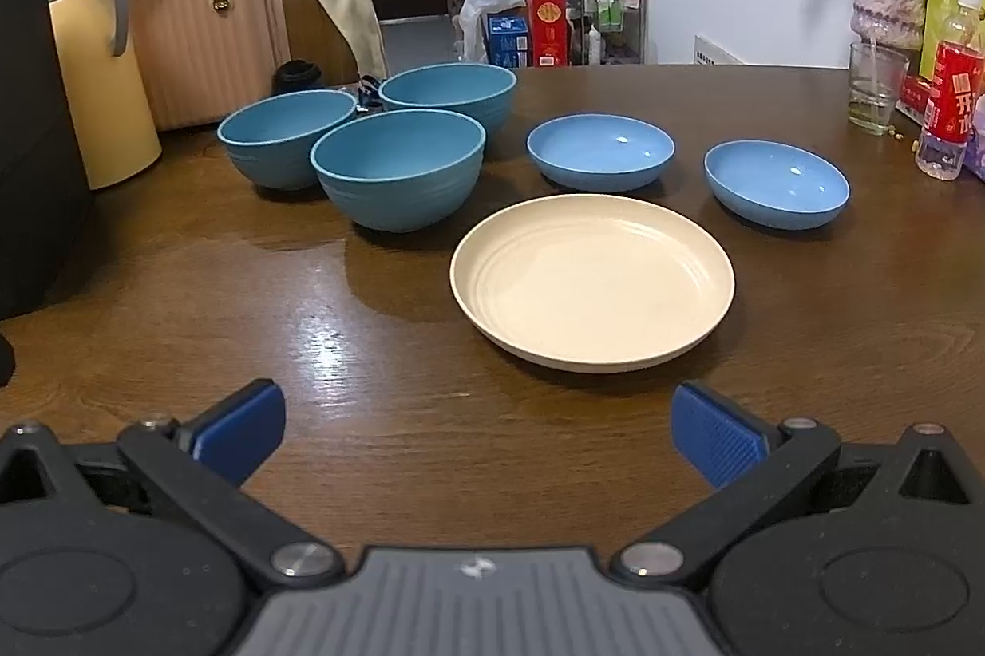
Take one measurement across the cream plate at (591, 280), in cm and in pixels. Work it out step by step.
True span ≈ 19.9 cm
Opposite edges: (449, 284), (735, 284)
Span in the image = 735 − 449 = 286 px
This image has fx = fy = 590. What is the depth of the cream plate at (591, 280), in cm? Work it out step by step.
Depth = focal length × true span ÷ span in the image = 590 × 19.9 ÷ 286 = 41.1 cm
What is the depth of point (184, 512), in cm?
6.3
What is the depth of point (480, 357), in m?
0.372
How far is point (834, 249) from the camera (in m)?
0.442
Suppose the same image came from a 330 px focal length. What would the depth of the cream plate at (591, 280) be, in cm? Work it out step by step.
Depth = focal length × true span ÷ span in the image = 330 × 19.9 ÷ 286 = 23.0 cm
